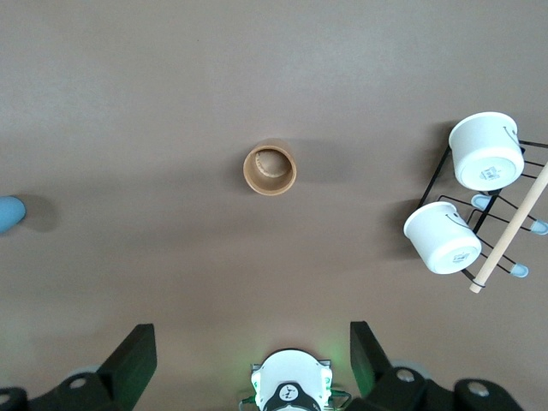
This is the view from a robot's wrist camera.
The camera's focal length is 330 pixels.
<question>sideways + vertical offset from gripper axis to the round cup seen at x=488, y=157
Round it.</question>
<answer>31 centimeters to the right and 9 centimeters up</answer>
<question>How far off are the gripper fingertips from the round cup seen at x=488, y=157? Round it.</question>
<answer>~45 centimeters</answer>
